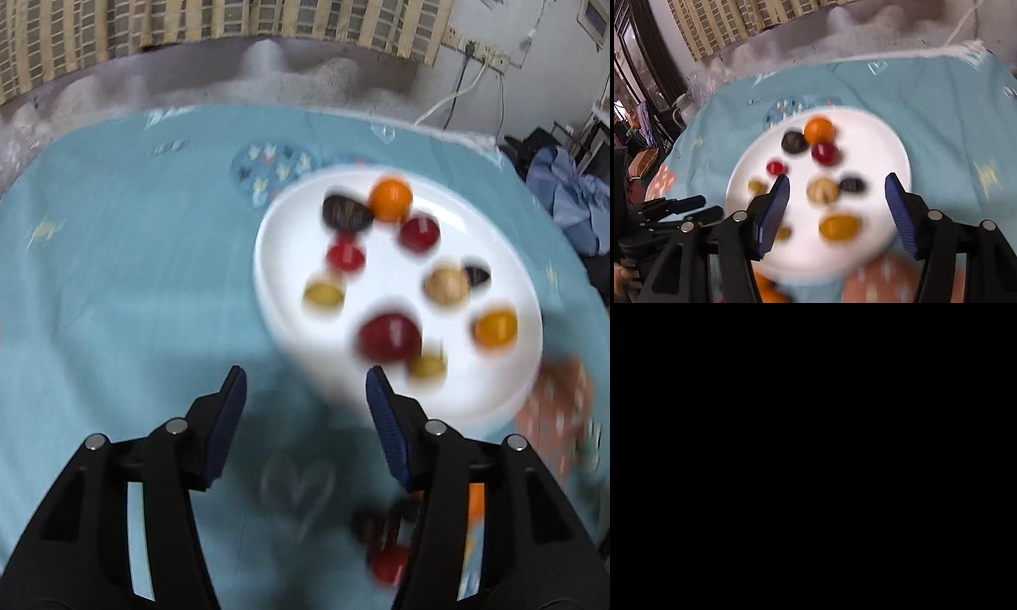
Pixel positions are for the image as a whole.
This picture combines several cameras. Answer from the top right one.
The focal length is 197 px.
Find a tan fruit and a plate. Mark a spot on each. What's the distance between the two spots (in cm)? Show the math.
Tan fruit: pixel (822, 190), depth ≈ 21.6 cm
Plate: pixel (873, 149), depth ≈ 26.0 cm
Difference in the image plane ≈ 7.8 cm
Depth difference = 26.0 - 21.6 = 4.4 cm
Distance = √(difference in the image plane² + depth difference²) = √(7.8² + 4.4²) = 9.0 cm
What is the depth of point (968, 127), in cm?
23.9
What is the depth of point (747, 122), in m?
0.41
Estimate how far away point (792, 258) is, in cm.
18.6
